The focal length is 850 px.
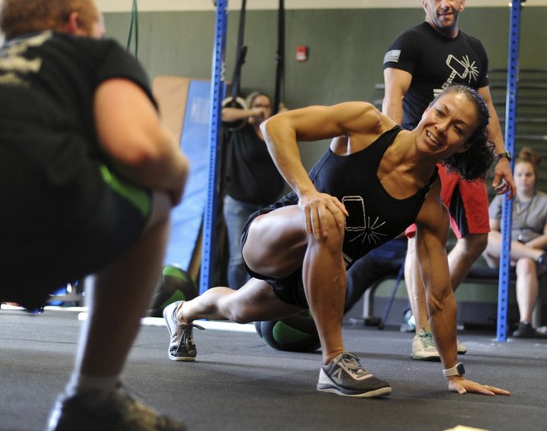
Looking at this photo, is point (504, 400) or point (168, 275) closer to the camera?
point (504, 400)

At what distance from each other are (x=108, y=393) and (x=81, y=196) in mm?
376

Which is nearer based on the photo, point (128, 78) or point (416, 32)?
point (128, 78)

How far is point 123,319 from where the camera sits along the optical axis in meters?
1.37

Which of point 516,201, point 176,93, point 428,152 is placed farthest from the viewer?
point 176,93

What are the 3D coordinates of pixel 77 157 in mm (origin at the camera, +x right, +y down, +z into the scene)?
(-280, -83, 1212)

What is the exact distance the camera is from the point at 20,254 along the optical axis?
4.05ft

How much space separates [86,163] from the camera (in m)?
1.22

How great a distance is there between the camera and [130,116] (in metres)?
1.21

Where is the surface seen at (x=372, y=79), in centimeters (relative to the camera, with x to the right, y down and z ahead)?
(75, -104, 650)

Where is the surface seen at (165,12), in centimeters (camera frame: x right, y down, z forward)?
(-89, -167, 700)

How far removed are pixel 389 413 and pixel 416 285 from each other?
158cm

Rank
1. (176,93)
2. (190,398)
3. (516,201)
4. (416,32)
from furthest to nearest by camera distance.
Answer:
1. (176,93)
2. (516,201)
3. (416,32)
4. (190,398)

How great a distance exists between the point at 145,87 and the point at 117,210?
7.3 inches

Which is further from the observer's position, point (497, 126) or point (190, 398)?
point (497, 126)

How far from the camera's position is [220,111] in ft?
15.5

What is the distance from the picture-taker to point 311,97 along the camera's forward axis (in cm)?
660

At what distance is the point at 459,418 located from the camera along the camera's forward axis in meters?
1.89

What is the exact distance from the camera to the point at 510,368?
3.14 meters

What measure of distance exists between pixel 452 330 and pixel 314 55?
4.57 m

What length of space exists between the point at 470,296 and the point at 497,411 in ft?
13.8

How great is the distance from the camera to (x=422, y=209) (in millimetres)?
2422

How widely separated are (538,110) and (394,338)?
7.47ft
